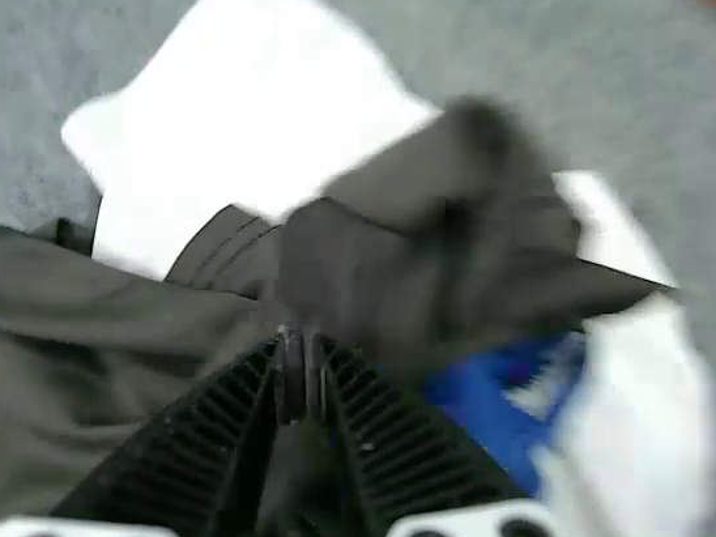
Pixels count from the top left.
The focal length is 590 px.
- Which is the more distant of the surface at (212, 412) and the surface at (656, 417)? Reply in plain English.
- The surface at (656, 417) is further.
- Estimate how far from the lens the surface at (455, 82) is. Reply in plain English.
- I'd estimate 29.3 centimetres.
- Depth order question: does the surface at (229, 171) come after the surface at (146, 531) going away from the camera? (yes/no)
- Yes.
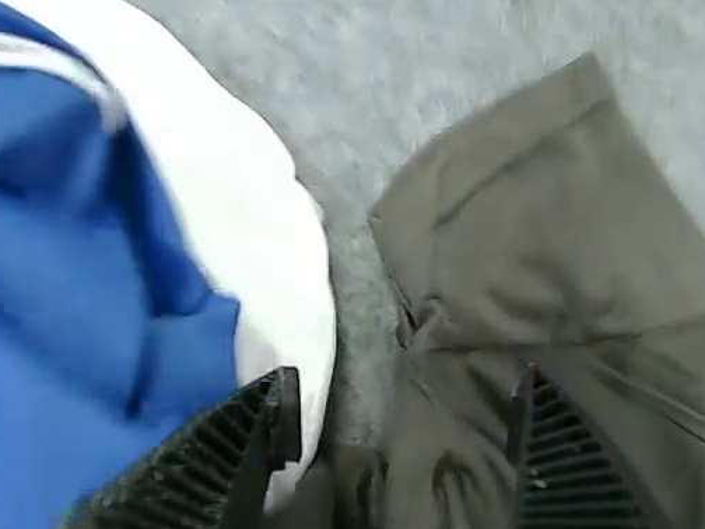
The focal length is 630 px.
- Which is the more distant of the surface at (563, 473) and the surface at (561, 13)? Reply in plain English.
- The surface at (561, 13) is further.
- Estimate how far from the lens the surface at (280, 312) is. Reply in plain English.
- I'd estimate 20.7 centimetres.
- Depth order question: does the surface at (146, 95) come after the surface at (604, 480) going away from the camera? (yes/no)
- Yes.
